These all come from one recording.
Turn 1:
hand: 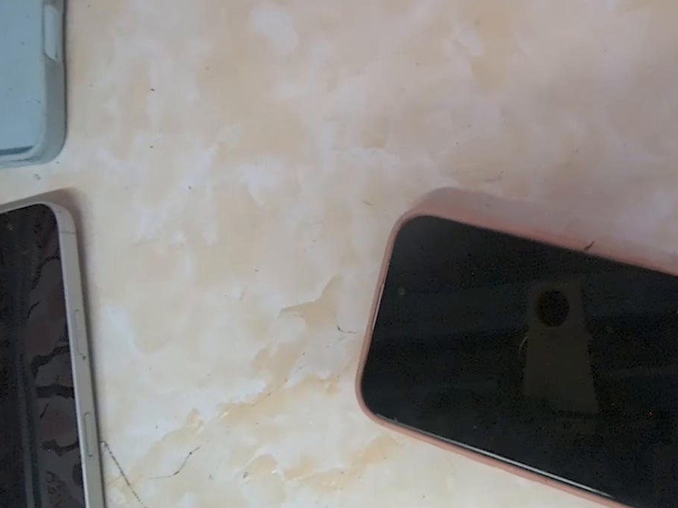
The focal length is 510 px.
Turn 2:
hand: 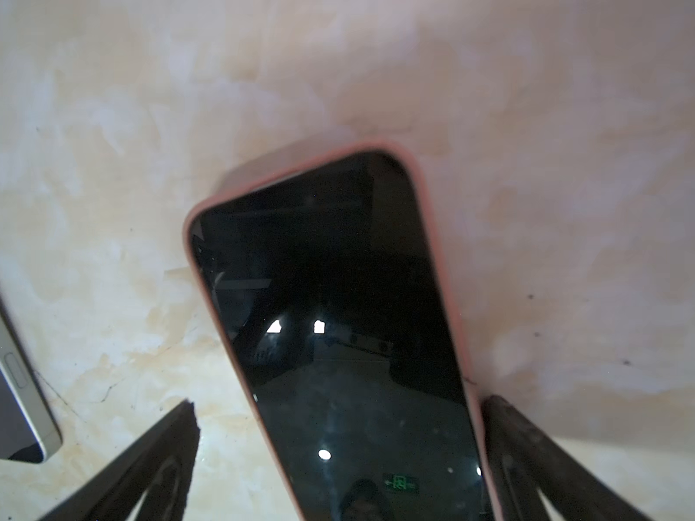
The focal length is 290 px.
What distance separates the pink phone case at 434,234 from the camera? Approximately 85 mm.
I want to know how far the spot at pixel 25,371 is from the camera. Approximately 137 mm.
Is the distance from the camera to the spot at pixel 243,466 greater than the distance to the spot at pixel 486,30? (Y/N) Y.
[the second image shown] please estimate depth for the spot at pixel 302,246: Approximately 85 mm.
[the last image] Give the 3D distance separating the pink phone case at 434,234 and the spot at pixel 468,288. Approximately 19 mm.
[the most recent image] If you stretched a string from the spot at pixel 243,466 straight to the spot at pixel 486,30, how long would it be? Approximately 169 mm.
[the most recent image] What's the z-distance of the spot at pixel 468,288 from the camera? Approximately 88 mm.
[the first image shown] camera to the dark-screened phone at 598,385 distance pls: Approximately 146 mm.
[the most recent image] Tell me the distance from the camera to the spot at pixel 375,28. Approximately 73 mm.
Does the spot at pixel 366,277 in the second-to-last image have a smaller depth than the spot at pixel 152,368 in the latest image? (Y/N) N.
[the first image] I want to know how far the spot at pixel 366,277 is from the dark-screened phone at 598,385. Approximately 91 mm.
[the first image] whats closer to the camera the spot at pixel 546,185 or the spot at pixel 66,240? The spot at pixel 546,185.
